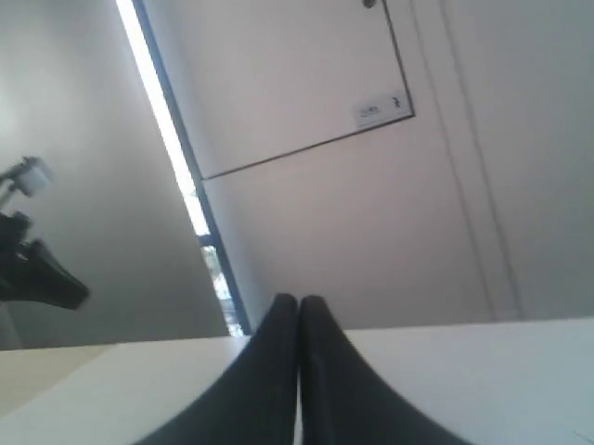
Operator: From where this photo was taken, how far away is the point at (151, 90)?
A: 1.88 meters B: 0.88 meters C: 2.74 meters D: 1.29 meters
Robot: D: 1.29 meters
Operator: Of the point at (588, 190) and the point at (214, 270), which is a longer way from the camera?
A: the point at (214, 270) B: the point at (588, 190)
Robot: A: the point at (214, 270)
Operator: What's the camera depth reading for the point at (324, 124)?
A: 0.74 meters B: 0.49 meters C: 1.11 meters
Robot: C: 1.11 meters
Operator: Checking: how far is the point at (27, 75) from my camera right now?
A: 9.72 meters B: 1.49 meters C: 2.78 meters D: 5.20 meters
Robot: B: 1.49 meters
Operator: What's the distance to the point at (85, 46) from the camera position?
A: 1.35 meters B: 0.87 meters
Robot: A: 1.35 meters
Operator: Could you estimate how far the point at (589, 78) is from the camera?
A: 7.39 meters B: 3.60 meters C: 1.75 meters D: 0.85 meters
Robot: D: 0.85 meters
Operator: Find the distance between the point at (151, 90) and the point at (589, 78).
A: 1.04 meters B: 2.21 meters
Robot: A: 1.04 meters
